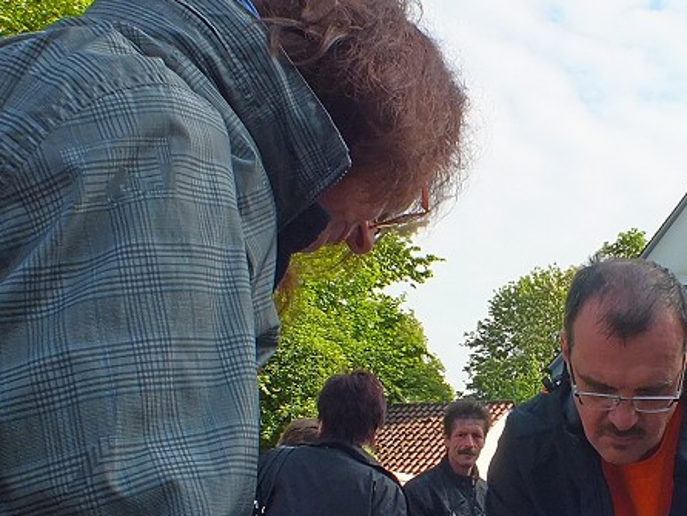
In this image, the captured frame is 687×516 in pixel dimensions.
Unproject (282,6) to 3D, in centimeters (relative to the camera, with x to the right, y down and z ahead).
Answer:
(-6, -26, 140)

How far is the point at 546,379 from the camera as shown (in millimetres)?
2461

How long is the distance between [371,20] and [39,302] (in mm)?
540

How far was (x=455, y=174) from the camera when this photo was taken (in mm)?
1573

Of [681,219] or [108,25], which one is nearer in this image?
[108,25]

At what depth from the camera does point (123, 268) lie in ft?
3.31

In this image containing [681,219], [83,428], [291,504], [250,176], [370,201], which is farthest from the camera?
[681,219]

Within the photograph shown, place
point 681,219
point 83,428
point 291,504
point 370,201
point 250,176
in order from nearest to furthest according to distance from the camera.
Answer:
1. point 83,428
2. point 250,176
3. point 370,201
4. point 291,504
5. point 681,219

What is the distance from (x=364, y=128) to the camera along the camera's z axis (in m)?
1.38

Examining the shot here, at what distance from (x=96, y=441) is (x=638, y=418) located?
1466 millimetres

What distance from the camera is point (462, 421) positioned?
6.56 m

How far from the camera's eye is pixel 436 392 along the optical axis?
56.4 meters

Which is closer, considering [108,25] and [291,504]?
[108,25]

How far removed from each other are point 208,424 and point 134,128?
0.79 feet

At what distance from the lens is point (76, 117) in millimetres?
1064

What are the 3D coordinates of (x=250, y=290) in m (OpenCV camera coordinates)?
(-0.08, 0.03, 1.12)

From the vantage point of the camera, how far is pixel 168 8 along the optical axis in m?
1.23

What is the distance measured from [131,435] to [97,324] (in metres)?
0.09

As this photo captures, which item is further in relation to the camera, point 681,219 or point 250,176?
point 681,219

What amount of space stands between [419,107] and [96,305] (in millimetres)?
522

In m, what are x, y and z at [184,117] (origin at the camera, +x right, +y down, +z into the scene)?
(-0.13, -0.11, 1.09)

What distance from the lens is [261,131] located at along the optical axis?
124 cm

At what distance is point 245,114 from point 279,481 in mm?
4157
